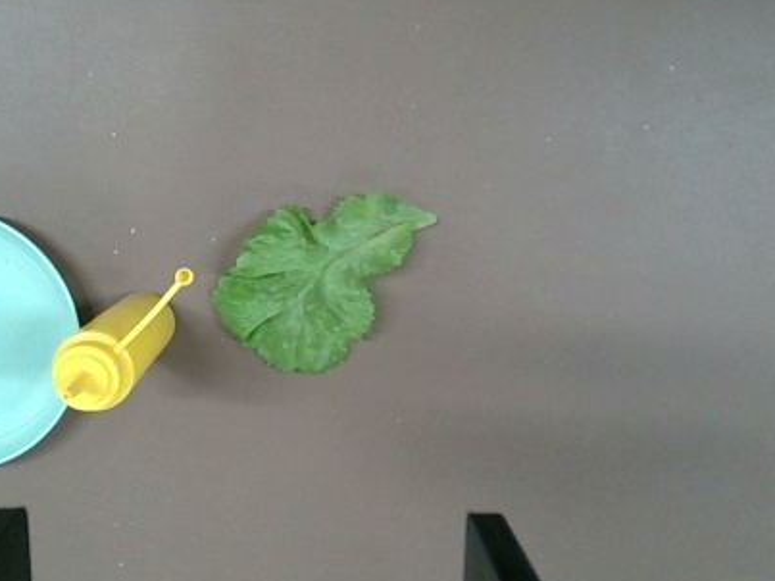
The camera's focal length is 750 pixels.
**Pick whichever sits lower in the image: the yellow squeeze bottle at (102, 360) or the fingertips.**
the fingertips

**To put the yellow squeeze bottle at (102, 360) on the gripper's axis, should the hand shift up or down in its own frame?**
down

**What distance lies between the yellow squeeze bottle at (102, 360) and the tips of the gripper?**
approximately 27.2cm

